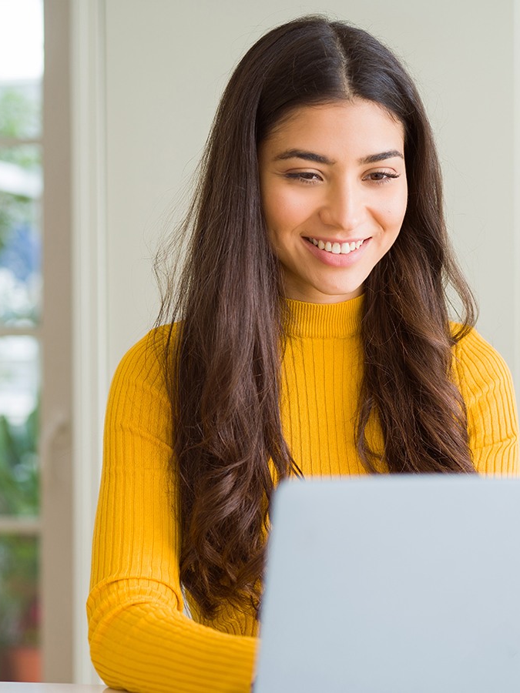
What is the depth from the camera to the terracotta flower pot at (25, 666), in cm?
250.0
